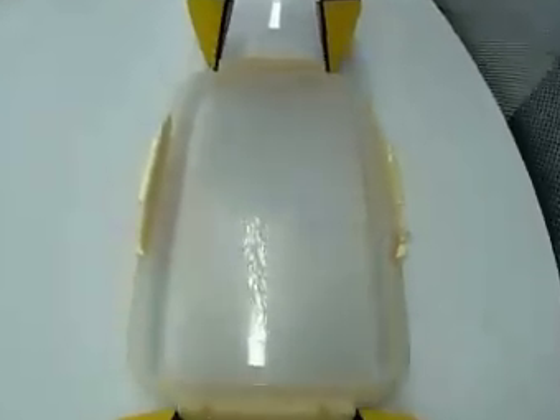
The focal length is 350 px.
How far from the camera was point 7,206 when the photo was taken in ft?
0.534

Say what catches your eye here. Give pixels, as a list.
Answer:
- clear plastic container [270,239]

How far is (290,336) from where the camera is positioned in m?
0.131

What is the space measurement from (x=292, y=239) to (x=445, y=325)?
78 mm

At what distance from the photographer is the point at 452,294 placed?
0.462 feet

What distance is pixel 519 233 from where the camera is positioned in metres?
0.157

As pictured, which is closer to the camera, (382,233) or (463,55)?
(382,233)

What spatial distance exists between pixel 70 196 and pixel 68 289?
5.3 cm

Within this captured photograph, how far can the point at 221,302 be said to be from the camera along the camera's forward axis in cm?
13.8

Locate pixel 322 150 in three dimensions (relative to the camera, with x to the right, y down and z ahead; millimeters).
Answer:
(21, -31, 178)

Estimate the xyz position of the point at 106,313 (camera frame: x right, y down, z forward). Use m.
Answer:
(-0.077, 0.044, 0.135)

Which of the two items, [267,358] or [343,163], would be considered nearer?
[267,358]

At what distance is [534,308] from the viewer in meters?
0.136

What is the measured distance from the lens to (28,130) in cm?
19.3

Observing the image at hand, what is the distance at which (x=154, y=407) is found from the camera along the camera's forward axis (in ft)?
0.380

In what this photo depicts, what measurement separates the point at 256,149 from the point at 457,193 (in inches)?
4.24

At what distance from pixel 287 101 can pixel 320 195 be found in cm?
6.6

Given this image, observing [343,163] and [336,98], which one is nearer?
[343,163]
